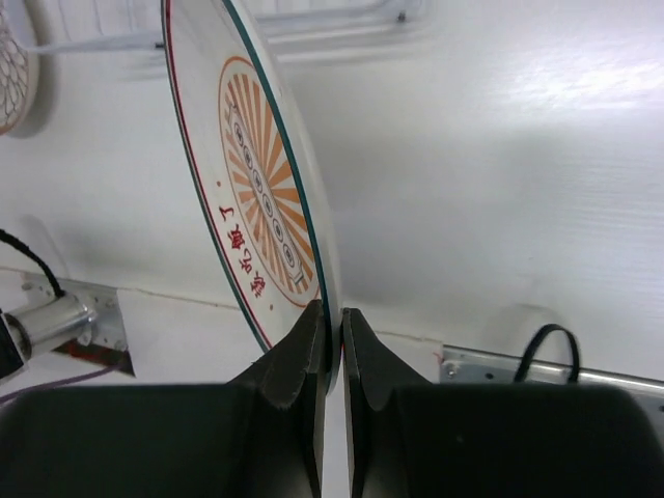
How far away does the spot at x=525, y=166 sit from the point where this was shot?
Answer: 291 mm
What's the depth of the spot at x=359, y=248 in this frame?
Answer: 363 mm
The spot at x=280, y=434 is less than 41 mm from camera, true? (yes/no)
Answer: No
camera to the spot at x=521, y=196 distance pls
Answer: 298 mm
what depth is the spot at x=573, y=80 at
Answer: 265 mm
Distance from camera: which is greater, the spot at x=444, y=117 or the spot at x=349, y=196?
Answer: The spot at x=349, y=196
